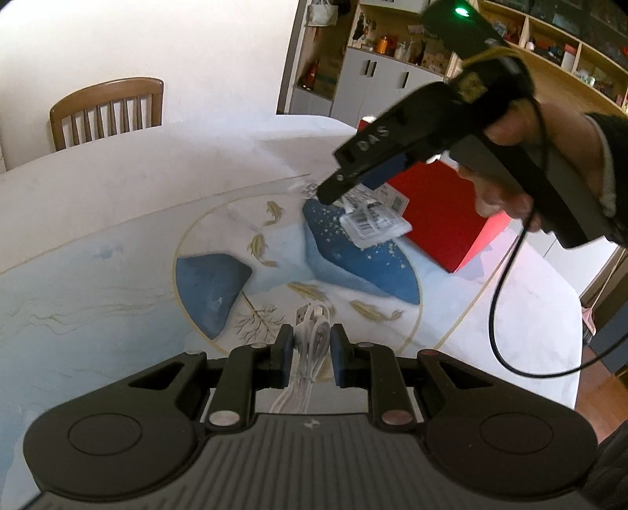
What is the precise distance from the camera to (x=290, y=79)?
103.49 inches

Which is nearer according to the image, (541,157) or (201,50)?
(541,157)

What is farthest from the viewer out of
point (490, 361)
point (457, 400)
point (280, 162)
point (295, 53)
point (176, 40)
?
point (295, 53)

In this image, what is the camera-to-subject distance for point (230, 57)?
3.156 feet

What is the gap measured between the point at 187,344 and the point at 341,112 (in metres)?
2.643

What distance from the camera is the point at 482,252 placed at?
377 mm

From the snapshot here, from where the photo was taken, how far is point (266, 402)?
175 millimetres

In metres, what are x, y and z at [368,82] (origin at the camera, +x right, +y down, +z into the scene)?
(0.449, -1.495, 2.087)

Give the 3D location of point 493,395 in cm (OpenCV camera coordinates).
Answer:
(4.6, 3.4, 6.0)

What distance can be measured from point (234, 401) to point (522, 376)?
294 mm

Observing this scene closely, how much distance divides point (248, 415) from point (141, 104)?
1178 millimetres

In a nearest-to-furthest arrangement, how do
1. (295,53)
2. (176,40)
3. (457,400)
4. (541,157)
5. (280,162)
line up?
(457,400) → (541,157) → (280,162) → (176,40) → (295,53)

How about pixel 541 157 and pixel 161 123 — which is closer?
pixel 541 157

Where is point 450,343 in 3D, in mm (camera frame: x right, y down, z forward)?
(126, 74, 244)

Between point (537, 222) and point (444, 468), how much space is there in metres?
0.146

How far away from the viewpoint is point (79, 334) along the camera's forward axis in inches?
6.68

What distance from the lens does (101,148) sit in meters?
0.384

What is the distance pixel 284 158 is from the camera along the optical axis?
17.66 inches

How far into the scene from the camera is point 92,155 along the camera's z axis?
361mm

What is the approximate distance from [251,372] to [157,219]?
0.860 ft

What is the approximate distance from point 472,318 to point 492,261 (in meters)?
0.144

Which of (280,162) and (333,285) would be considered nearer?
(333,285)

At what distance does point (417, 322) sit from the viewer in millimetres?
256
